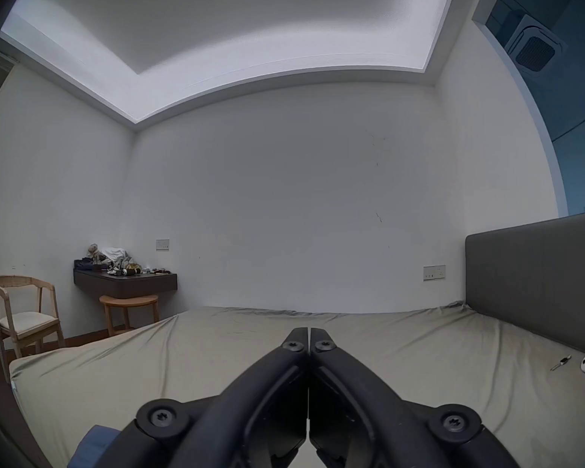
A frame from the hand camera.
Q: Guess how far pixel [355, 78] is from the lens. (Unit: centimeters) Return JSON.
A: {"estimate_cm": 145.2}
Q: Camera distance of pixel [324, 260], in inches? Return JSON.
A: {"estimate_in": 56.1}
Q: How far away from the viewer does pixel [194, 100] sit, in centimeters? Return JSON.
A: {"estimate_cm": 170.6}
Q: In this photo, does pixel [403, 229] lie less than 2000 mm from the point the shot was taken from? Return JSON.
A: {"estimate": true}
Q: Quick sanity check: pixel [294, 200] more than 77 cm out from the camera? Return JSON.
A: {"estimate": true}
